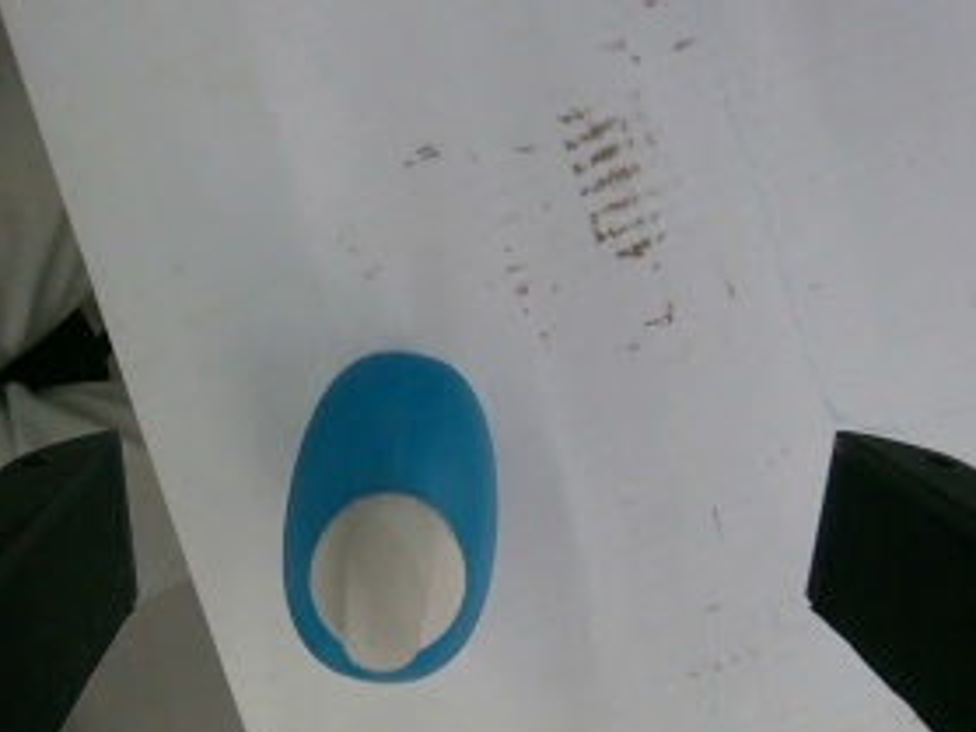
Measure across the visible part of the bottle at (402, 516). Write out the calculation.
Actual size: about 5.0 cm
Endpoints: (288, 516), (494, 516)
Size in pixels = 494 - 288 = 206 px
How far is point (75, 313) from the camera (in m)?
0.62
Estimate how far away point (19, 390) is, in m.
0.51
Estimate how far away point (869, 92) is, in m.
0.34
